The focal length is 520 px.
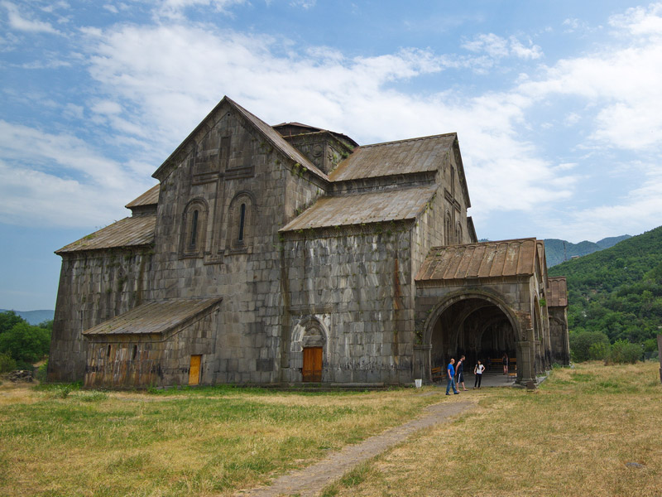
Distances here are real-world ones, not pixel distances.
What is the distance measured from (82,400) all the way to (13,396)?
361 centimetres

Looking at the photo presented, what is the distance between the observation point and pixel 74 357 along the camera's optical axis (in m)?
25.3

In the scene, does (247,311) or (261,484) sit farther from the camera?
(247,311)

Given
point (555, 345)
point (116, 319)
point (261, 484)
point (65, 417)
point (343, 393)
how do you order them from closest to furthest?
1. point (261, 484)
2. point (65, 417)
3. point (343, 393)
4. point (116, 319)
5. point (555, 345)

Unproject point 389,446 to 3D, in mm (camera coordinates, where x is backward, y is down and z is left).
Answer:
(-8703, 3304, -974)

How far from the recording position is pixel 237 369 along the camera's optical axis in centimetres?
2160

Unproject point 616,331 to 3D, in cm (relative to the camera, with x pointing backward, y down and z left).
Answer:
(-6136, 989, -3405)

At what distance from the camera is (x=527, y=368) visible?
58.1ft

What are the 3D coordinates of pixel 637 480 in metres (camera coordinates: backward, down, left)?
(-5.99, 2.69, -3.57)

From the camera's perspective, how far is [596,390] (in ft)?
53.4

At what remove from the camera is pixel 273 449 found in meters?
8.43

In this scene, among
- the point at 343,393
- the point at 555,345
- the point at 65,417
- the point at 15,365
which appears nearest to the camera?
the point at 65,417

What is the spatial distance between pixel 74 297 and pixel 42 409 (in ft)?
45.8

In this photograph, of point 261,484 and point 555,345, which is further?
point 555,345

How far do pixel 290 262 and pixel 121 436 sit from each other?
12.4 metres

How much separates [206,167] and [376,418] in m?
16.3

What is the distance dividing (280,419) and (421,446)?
4.14 metres

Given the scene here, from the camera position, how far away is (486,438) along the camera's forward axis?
8.95 meters

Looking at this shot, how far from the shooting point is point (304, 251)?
2134cm

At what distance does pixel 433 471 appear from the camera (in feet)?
22.7

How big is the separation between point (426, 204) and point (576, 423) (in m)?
12.8

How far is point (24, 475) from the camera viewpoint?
703 cm

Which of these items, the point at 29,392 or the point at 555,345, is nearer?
the point at 29,392
